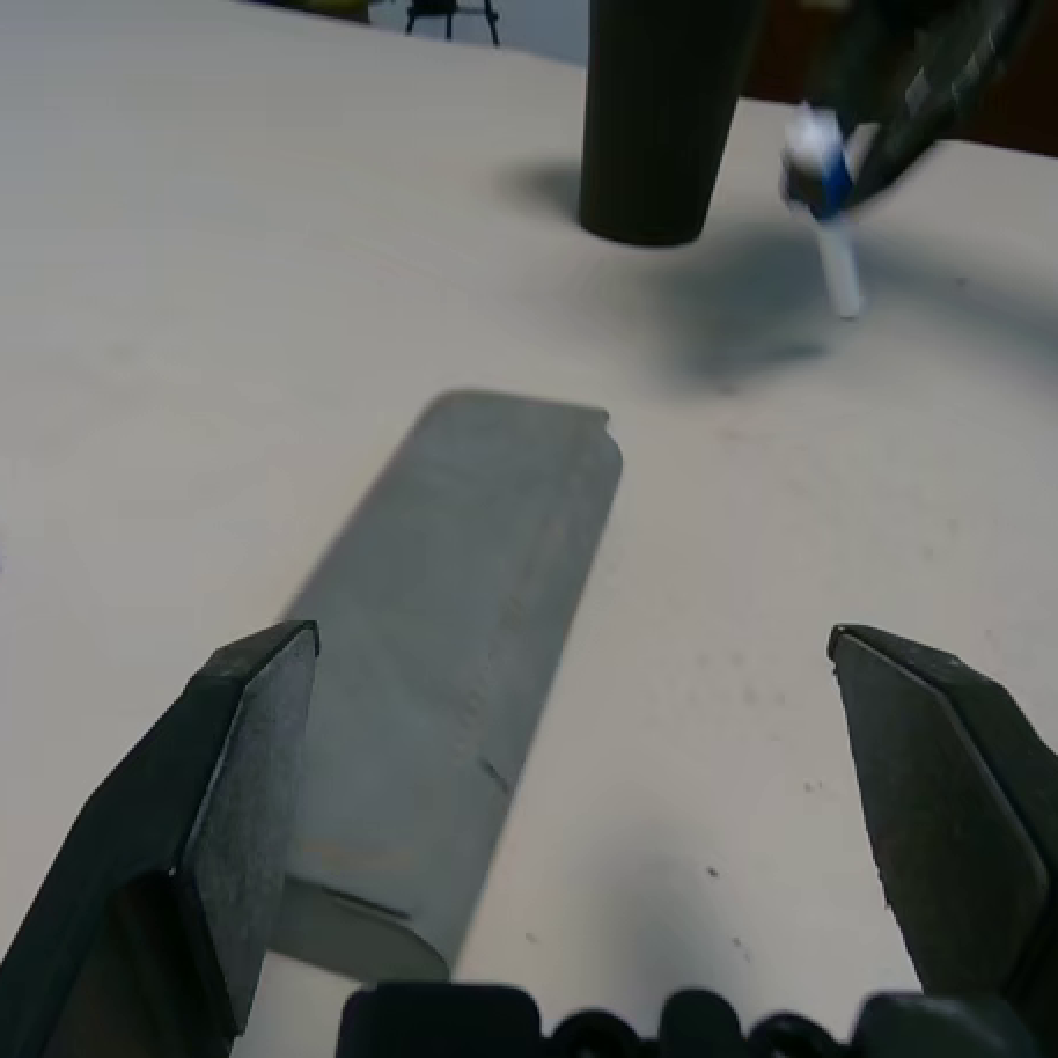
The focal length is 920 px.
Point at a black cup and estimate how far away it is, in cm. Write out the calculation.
Position in the image: (670, 59)
Edges: (587, 116), (730, 124)
Size in pixels = sqrt((730 - 587)^2 + (124 - 116)^2) = 143 px
True size ≈ 6.1 cm
Depth = focal length * true size / size in pixels = 920 * 6.1 / 143 = 39.2 cm
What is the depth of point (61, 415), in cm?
28.3
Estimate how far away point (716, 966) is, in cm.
16.1
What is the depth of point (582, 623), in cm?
22.6
